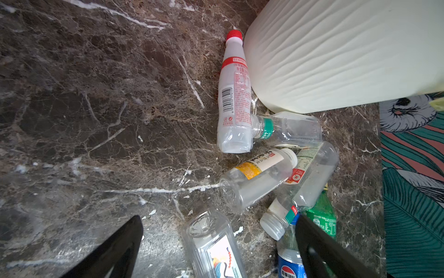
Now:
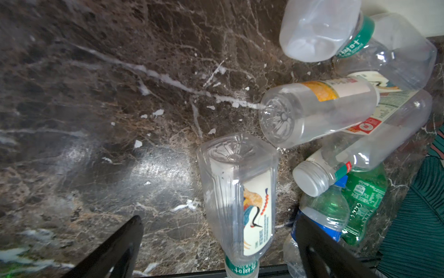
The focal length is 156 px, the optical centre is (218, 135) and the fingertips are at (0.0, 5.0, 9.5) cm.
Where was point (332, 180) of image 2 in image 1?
[285, 223]
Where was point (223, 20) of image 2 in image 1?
[184, 145]
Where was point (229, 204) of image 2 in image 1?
[203, 266]
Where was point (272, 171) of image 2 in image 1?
[227, 234]
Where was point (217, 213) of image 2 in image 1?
[200, 275]
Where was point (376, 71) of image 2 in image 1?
[286, 143]
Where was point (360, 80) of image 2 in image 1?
[277, 153]
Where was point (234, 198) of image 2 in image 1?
[206, 261]
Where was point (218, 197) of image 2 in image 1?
[198, 263]
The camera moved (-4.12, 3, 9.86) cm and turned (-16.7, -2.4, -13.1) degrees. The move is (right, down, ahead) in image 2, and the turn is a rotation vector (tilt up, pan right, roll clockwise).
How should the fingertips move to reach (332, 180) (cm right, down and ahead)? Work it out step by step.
Same point in image 1: (285, 223)
Lens distortion: small
Corrected for the turn = (285, 223) rotated by (16.7, 2.4, 13.1) degrees = (270, 183)
Disparity in x = 270 - 332 = -62 px
Pixels from centre = 270 - 218 = 52 px
Depth = (focal length * move right - pixels from centre * move ahead) / disparity = (156 * (-4.12) - 52 * 9.86) / (-62) = (-642.72 - 512.72) / (-62) = -1155.44 / (-62) = 18.6 cm
Right of the camera: about 13.7 cm
Down from the camera: about 5.1 cm
From the fingertips = (right, down, depth) - fingertips = (13.7, 5.1, 18.6) - (0.0, 5.0, 9.5) = (13.7, 0.1, 9.1) cm
Between the fingers? no
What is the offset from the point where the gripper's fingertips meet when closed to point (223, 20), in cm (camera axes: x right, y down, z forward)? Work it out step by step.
Same point in image 1: (184, 145)
Lens distortion: small, but non-square pixels can throw off triangulation
Depth by eye: about 13.9 cm
Right of the camera: about 0.5 cm
Down from the camera: about -9.5 cm
From the fingertips = (right, down, depth) - fingertips = (0.5, -9.5, 13.9) - (0.0, 5.0, 9.5) = (0.5, -14.5, 4.4) cm
Between the fingers? no
